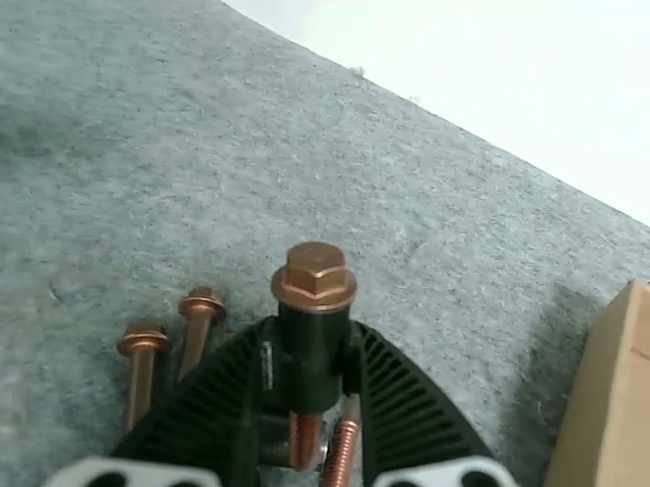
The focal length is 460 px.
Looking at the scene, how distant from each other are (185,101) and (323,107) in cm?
11.1

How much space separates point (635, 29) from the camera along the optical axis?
0.33 meters

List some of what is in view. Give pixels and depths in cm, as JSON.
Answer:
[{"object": "copper bolt", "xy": [313, 277], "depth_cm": 10.9}, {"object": "black sleeve", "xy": [307, 350], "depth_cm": 11.5}]

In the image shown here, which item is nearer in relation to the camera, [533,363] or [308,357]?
[308,357]

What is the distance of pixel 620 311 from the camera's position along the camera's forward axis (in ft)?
0.78

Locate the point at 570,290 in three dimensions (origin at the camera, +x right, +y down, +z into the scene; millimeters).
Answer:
(149, 30, 294)

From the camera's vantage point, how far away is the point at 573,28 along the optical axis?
1.141ft

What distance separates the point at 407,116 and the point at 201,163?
205 millimetres

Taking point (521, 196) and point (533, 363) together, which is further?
point (521, 196)

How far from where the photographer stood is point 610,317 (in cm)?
24.7

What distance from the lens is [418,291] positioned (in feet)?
0.83

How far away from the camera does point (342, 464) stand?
0.14 metres

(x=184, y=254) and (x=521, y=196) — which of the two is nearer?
(x=184, y=254)

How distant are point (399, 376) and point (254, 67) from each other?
35.7cm

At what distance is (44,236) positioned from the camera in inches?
8.38

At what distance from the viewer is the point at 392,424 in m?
0.09

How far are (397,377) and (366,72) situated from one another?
1.295ft

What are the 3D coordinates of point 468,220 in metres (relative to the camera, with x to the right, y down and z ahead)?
(0.092, -0.016, 0.319)
